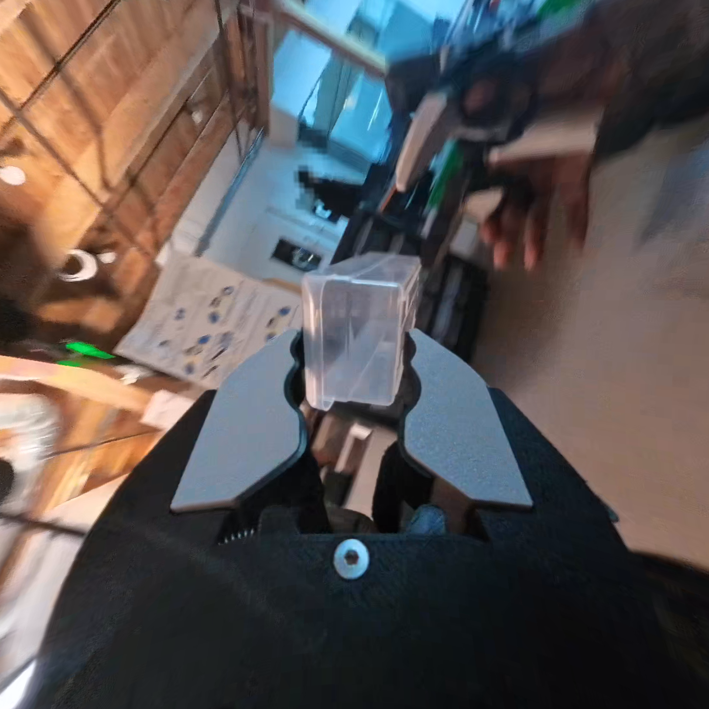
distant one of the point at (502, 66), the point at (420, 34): the point at (420, 34)
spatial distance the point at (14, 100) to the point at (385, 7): 5.20 meters
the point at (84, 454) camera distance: 4.05 meters
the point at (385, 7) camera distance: 4.60 meters
